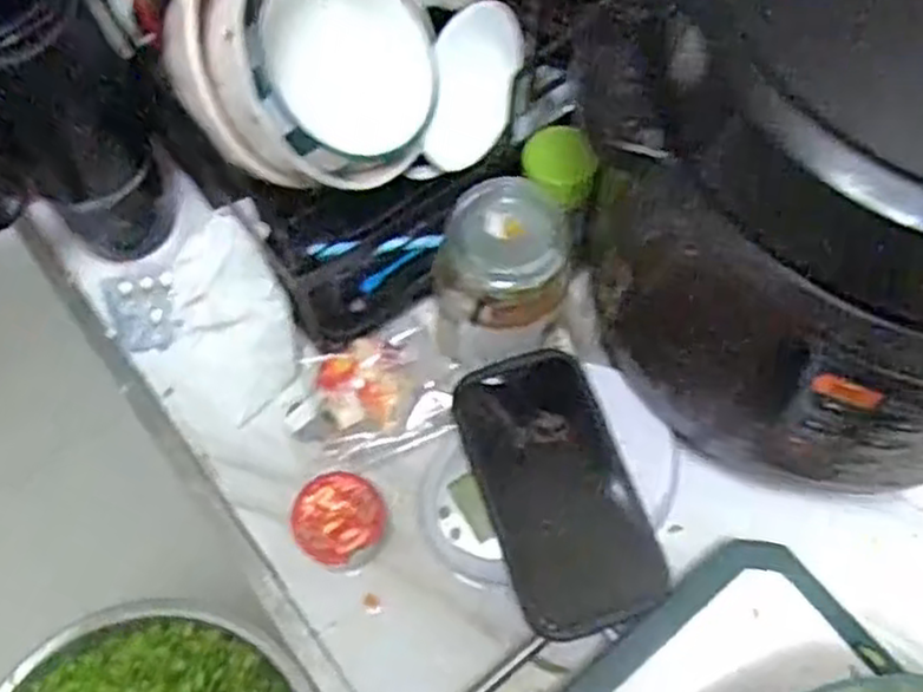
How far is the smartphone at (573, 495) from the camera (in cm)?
51.3
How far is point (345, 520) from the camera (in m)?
0.506
